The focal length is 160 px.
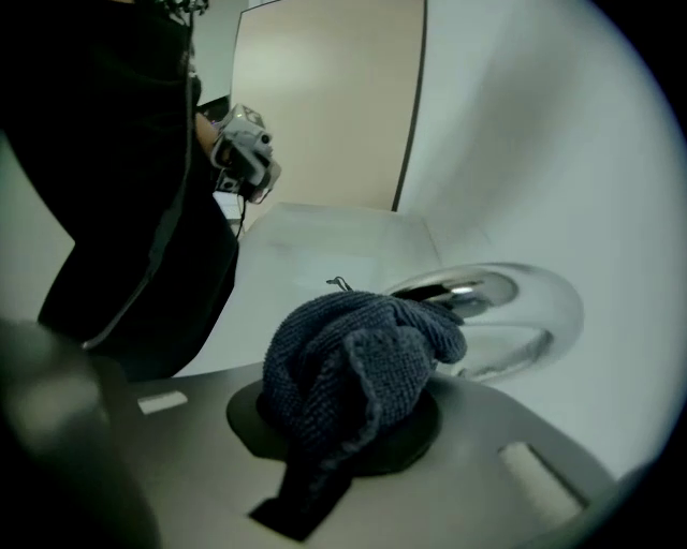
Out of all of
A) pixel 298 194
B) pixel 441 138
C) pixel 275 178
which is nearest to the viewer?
pixel 275 178

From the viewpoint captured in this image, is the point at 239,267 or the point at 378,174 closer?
the point at 239,267

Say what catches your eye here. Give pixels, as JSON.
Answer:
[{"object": "blurred chrome spout", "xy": [472, 292]}, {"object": "cloth", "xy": [355, 369]}]

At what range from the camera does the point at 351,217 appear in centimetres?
51.2

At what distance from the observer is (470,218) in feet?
0.82

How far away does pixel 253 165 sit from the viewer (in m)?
0.18

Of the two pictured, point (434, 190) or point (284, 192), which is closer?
point (434, 190)

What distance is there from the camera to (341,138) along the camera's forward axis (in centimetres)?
63.2

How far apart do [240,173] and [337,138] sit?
2.186 feet

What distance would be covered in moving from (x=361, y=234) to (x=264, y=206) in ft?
2.42

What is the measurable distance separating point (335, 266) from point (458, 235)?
28.8 cm

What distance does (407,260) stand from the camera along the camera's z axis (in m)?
0.41

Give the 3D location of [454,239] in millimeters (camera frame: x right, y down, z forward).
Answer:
(237, -67, 299)

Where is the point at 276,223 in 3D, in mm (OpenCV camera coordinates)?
(-202, -146, 462)

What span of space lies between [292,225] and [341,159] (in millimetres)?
484

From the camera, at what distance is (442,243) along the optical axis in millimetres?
344

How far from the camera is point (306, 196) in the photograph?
2.716 feet

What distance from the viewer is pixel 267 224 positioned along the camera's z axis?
0.46 meters
